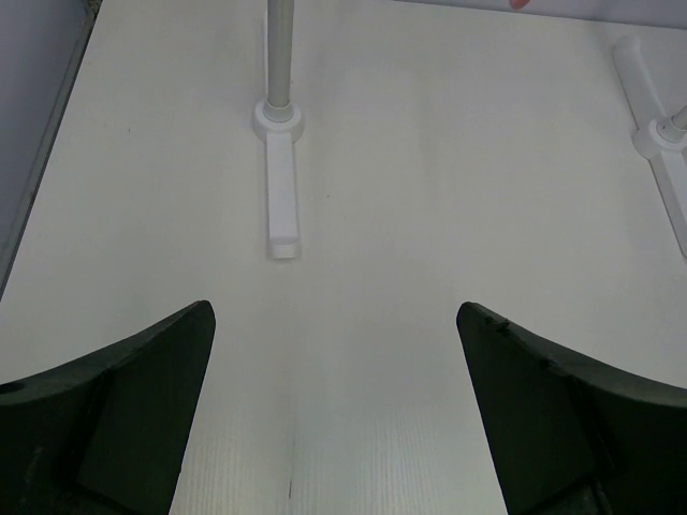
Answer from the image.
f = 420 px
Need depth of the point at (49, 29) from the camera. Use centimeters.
51.6 cm
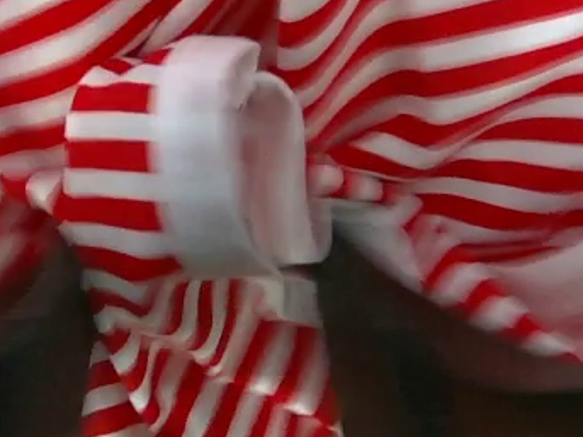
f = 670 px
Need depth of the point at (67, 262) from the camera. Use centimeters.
10.9 cm
